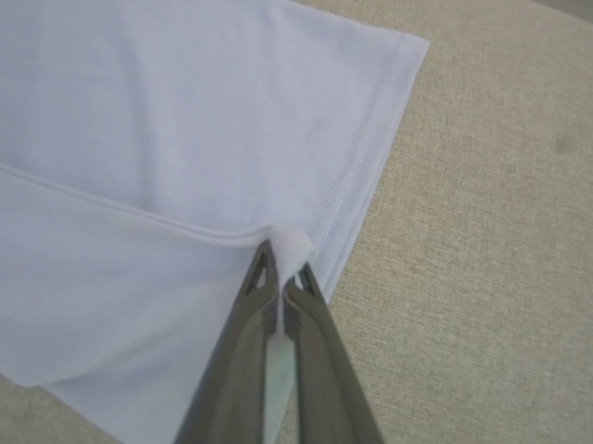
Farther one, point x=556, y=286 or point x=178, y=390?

Farther: point x=556, y=286

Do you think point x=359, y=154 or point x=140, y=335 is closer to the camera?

It looks like point x=140, y=335 is nearer.

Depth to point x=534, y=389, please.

I'd estimate 16.2 centimeters.

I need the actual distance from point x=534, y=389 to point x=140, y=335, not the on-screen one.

About 19.8 centimeters, straight-line.

